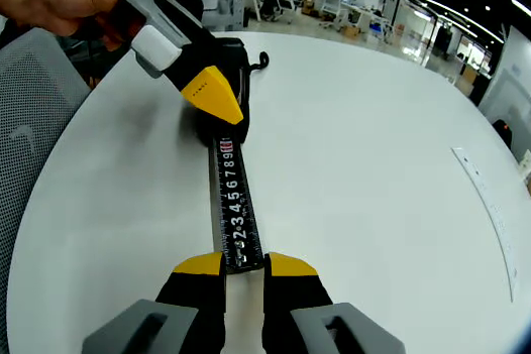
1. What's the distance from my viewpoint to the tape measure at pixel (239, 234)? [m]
The tape measure at pixel (239, 234) is at a depth of 0.120 m.
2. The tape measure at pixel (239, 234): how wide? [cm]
The tape measure at pixel (239, 234) is roughly 2.2 cm across.
